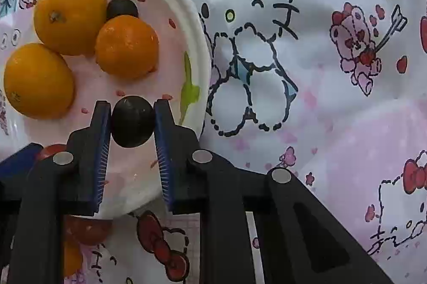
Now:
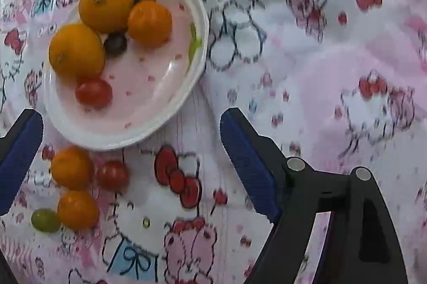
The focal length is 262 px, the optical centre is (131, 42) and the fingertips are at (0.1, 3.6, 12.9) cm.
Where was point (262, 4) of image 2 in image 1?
[294, 33]
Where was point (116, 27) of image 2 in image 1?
[84, 49]
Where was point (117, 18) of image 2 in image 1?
[83, 38]
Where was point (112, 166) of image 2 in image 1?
[88, 223]
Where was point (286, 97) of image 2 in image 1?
[310, 181]
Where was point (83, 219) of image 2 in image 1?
[65, 267]
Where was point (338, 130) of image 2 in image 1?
[364, 234]
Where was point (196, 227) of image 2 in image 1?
out of view
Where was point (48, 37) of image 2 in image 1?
[10, 50]
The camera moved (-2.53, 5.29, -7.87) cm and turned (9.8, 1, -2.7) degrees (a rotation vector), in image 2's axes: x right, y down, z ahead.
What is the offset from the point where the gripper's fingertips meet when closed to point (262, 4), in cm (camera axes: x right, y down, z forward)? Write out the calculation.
In image 1: (294, 33)
Lens distortion: noticeable, but triangulation still works here
Corrected for the turn = (294, 33) rotated by (-9.8, -1, 2.7) degrees = (289, 86)
Shift in y = 86 - 4 = 82 px
Pixels from centre = 86 - 42 = 44 px
Depth = (focal length * move down - pixels from centre * move ahead) / shift = (262 * 5.29 - 44 * (-7.87)) / 82 = (1385.98 - (-346.28)) / 82 = 1732.26 / 82 = 21.1 cm
Right of the camera ~ 11.7 cm
Down from the camera ~ -3.5 cm
Offset = (right, down, depth) - fingertips = (11.7, -3.5, 21.1) - (0.1, 3.6, 12.9) = (11.6, -7.1, 8.2) cm
Would closing now pinch that exact spot? no
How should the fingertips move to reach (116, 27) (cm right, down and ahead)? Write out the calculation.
In image 1: (84, 49)
Lens distortion: small
Corrected for the turn = (84, 49) rotated by (-9.8, -1, 2.7) degrees = (77, 92)
Shift in y = 92 - 27 = 65 px
Pixels from centre = 92 - 42 = 50 px
Depth = (focal length * move down - pixels from centre * move ahead) / shift = (262 * 5.29 - 50 * (-7.87)) / 65 = (1385.98 - (-393.5)) / 65 = 1779.48 / 65 = 27.4 cm
Right of the camera = (x - centre x) * depth / focal length = (116 - 131) * 27.4 / 262 = -1.6 cm
Down from the camera = (y - centre y) * depth / focal length = (27 - 42) * 27.4 / 262 = -1.6 cm
Offset = (right, down, depth) - fingertips = (-1.6, -1.6, 27.4) - (0.1, 3.6, 12.9) = (-1.7, -5.2, 14.5) cm
Would closing now pinch that exact spot? no
